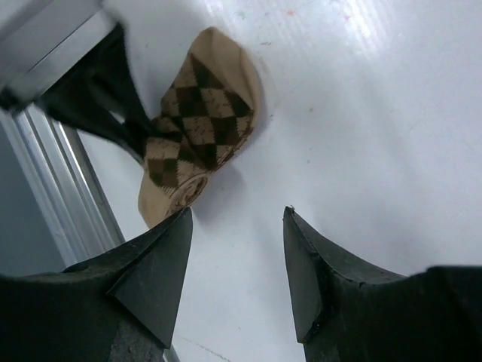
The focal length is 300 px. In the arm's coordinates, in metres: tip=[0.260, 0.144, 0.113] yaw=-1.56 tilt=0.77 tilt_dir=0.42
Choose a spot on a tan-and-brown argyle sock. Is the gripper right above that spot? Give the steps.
Tan-and-brown argyle sock: at (209, 105)
Where the gripper would land: (288, 181)
Offset right in the picture ≈ -0.062 m
Offset up in the picture ≈ 0.061 m
Picture right, in the arm's axes = (cos(yaw), sin(yaw)) = (cos(-1.56), sin(-1.56)) = (0.011, -1.000)
Picture up, in the arm's axes = (-sin(yaw), cos(yaw)) = (1.000, 0.011)
Move = offset right × picture right + offset up × picture up = -0.062 × (0.011, -1.000) + 0.061 × (1.000, 0.011) = (0.060, 0.063) m
New position = tip + move = (0.260, 0.144) + (0.060, 0.063) = (0.320, 0.207) m
Distance to move = √(0.060² + 0.063²) = 0.087 m
Lined up (within 0.02 m)? 0.087 ≥ 0.02, so no
